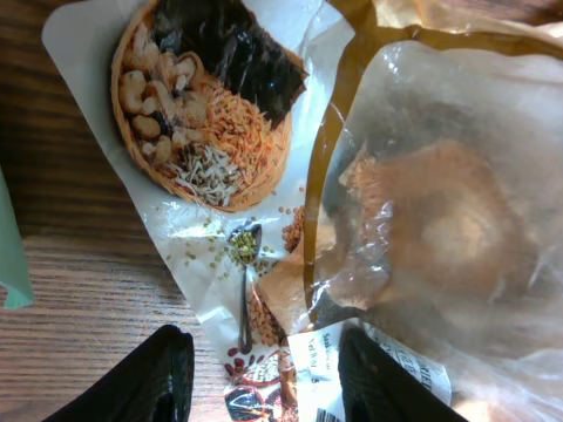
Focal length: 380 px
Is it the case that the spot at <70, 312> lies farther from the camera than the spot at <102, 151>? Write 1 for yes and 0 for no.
1
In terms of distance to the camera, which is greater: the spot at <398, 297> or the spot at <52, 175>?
The spot at <398, 297>.
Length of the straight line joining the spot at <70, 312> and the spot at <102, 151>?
4.9 cm.
